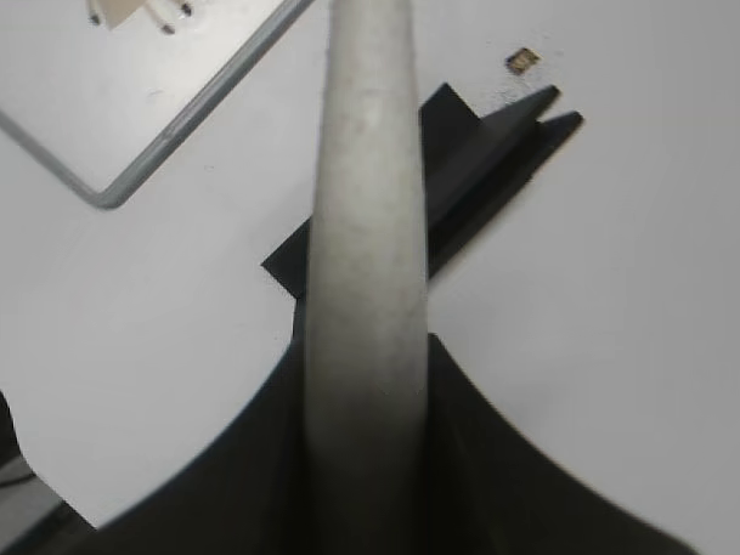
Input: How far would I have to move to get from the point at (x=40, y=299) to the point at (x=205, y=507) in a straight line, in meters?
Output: 0.339 meters
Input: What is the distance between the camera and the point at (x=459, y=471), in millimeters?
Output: 75 millimeters
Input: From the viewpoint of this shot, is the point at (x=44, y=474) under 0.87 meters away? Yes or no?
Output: yes
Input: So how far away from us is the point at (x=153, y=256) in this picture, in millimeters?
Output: 359 millimeters
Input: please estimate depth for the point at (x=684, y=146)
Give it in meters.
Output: 0.375 meters
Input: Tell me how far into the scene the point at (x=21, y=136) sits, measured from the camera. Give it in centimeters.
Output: 33.8 centimeters
